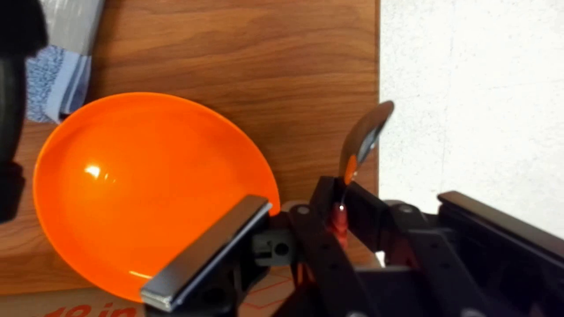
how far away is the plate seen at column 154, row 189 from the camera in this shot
About 26.1 cm
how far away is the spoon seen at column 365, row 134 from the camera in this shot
About 15.2 cm
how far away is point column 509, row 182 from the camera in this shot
About 113.1 cm
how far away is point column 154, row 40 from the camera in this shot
About 22.3 cm
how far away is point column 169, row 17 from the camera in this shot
About 21.8 cm
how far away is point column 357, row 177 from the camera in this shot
About 26.8 cm
